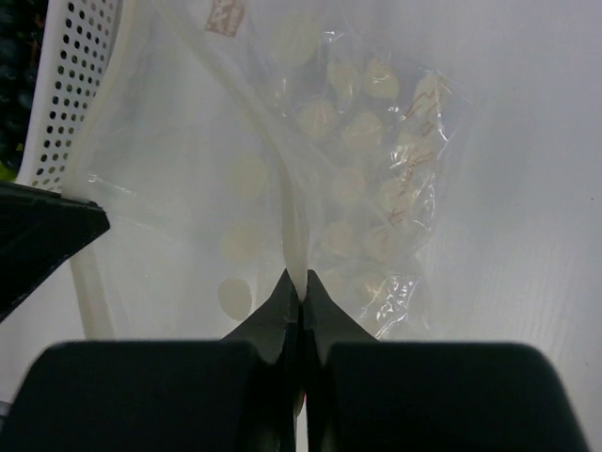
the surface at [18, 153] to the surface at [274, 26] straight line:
234 mm.
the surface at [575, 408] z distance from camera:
300 mm.
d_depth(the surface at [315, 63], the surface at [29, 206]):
157 mm.
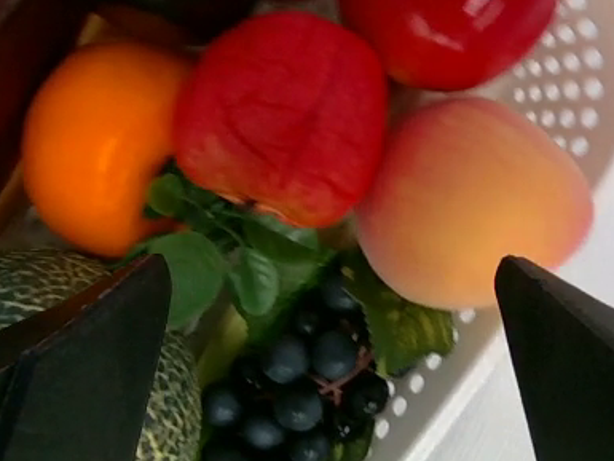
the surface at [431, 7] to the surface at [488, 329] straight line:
122 mm.
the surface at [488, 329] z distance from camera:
236 mm.
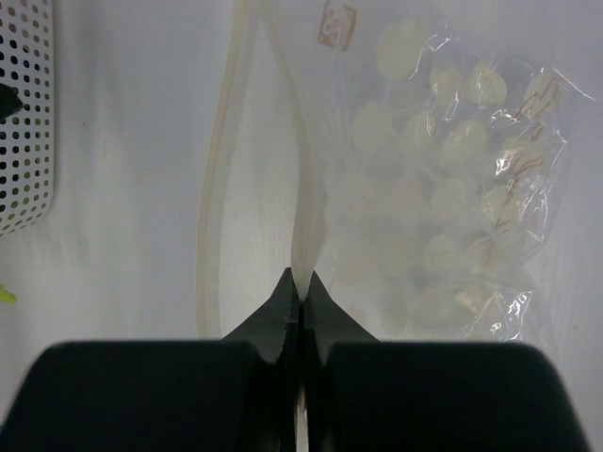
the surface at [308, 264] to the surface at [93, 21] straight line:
288 mm.
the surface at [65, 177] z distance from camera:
357 mm.
